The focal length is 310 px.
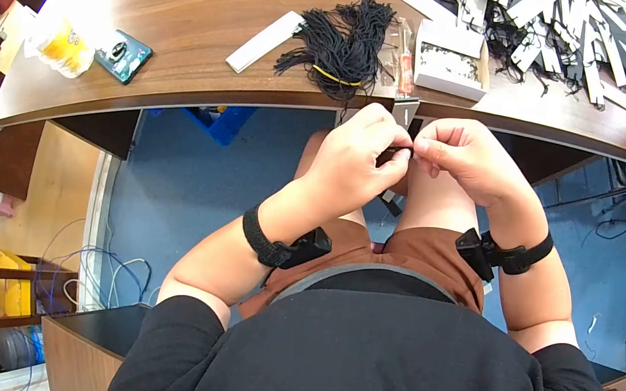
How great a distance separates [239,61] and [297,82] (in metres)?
0.09

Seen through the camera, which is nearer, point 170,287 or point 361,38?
point 170,287

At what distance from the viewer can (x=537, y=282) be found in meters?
0.27

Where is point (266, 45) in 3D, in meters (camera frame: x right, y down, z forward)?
(-0.071, -0.214, 0.402)

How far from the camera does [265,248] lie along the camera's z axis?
0.31 metres

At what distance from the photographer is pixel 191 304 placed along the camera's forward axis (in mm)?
281

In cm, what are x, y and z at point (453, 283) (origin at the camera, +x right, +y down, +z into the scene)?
(22.5, 14.3, 44.9)

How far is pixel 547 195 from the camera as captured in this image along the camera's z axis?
1.01 m

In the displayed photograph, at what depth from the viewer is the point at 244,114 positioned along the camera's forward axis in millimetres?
1136

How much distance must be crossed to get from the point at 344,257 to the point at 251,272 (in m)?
0.23

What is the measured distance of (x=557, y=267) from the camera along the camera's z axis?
0.870 ft

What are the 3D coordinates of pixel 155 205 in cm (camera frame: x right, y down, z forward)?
(-65.8, 3.7, 117.3)

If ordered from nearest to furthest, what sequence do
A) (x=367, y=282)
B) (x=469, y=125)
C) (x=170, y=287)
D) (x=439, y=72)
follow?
(x=469, y=125) → (x=170, y=287) → (x=439, y=72) → (x=367, y=282)

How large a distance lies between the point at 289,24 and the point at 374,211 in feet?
2.62

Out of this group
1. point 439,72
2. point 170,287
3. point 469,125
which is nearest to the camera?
point 469,125

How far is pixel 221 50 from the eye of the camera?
1.372 feet

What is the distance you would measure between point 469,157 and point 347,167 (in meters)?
0.12

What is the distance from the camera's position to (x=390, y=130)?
0.880ft

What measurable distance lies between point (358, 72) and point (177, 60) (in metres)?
0.28

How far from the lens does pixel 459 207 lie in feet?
1.66

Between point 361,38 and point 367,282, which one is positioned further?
point 367,282

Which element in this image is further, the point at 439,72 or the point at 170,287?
the point at 439,72

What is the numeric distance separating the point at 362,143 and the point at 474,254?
0.20 meters
